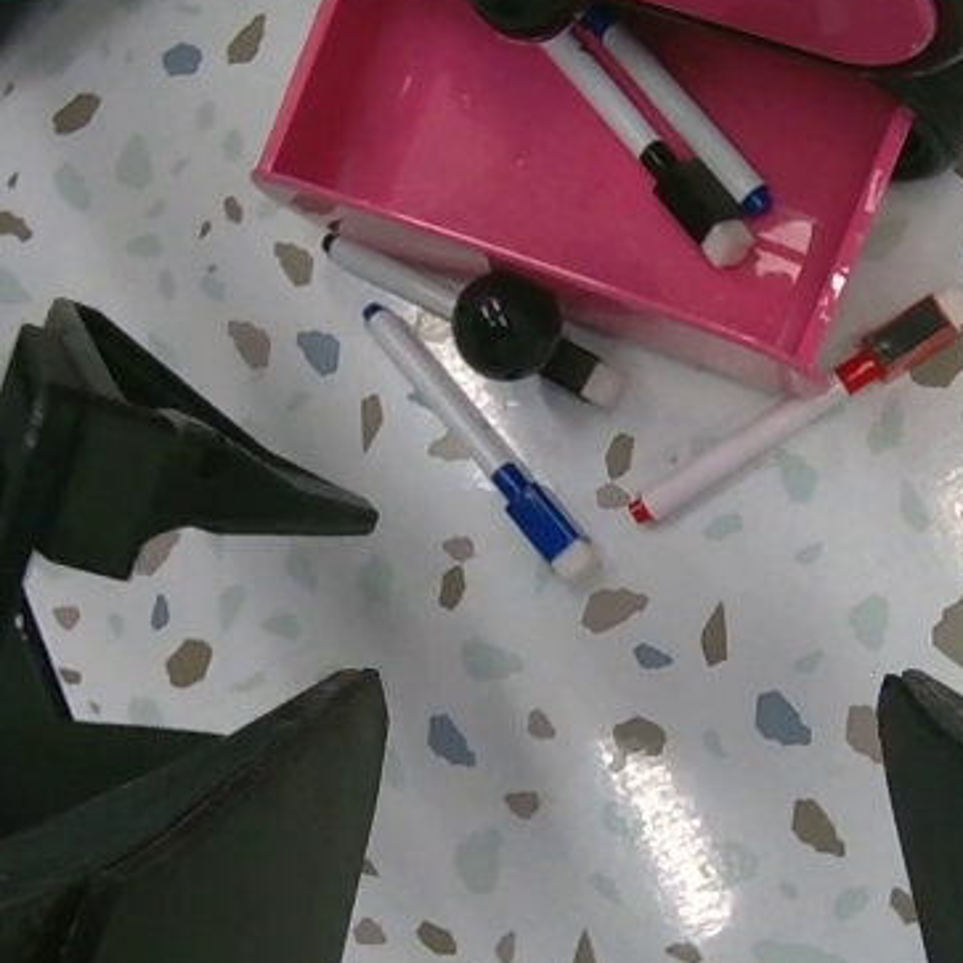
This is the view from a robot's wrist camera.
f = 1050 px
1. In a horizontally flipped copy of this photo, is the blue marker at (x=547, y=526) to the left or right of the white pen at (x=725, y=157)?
Right
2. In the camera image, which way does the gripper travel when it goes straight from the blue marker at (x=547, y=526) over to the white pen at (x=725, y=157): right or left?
Right
